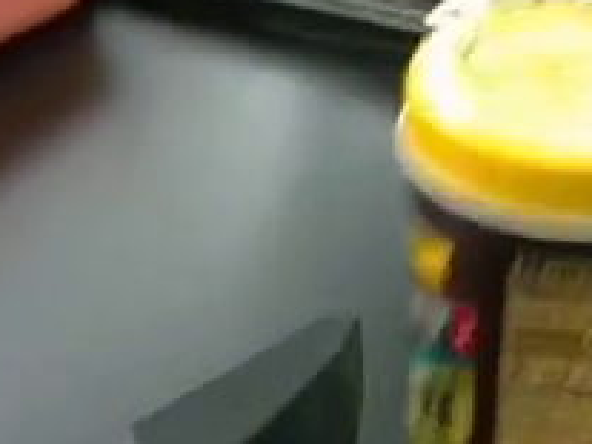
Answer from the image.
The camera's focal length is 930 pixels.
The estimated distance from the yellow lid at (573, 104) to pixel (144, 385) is 14.1 cm.
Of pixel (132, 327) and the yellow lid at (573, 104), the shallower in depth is the yellow lid at (573, 104).
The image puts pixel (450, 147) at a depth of 12.2 cm.
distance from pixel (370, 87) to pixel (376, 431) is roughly 16.6 cm
